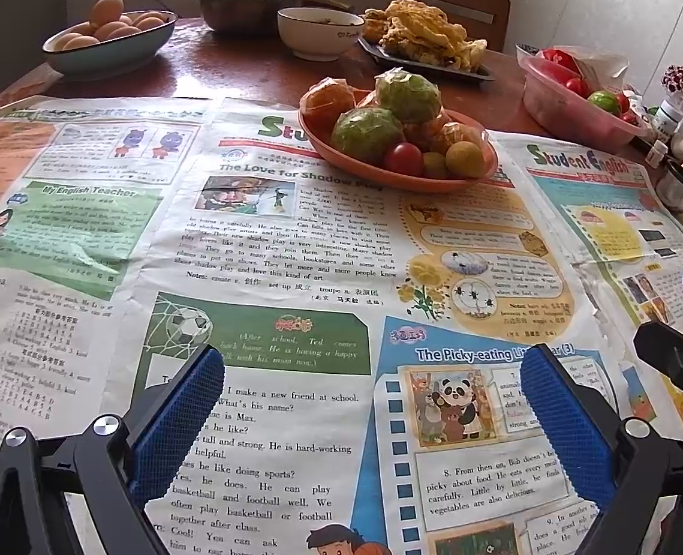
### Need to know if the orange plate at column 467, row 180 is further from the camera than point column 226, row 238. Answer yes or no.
Yes.

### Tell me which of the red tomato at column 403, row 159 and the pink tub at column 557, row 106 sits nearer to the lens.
red tomato

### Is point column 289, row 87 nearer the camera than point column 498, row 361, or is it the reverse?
point column 498, row 361

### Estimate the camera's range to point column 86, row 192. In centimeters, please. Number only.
20.4

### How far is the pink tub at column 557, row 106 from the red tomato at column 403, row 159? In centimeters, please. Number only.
29.6

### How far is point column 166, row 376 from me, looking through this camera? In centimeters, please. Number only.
14.4

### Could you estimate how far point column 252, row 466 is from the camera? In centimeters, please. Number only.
12.9

